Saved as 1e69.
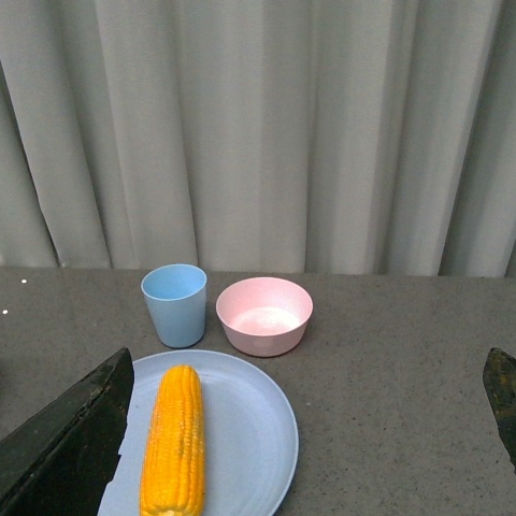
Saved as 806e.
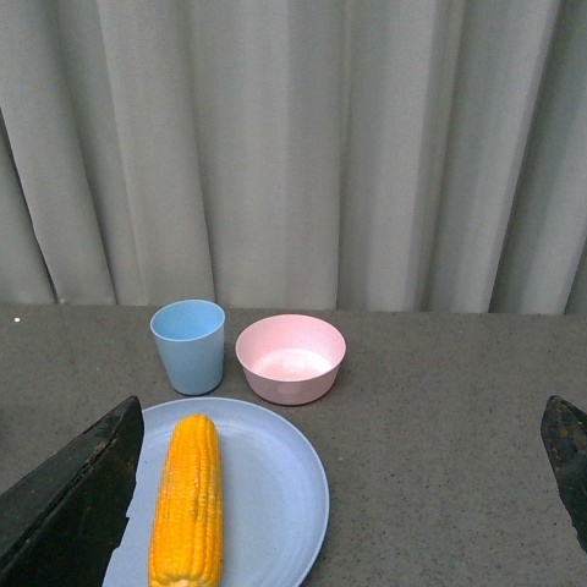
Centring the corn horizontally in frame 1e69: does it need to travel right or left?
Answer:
right
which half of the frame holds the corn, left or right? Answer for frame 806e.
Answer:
left
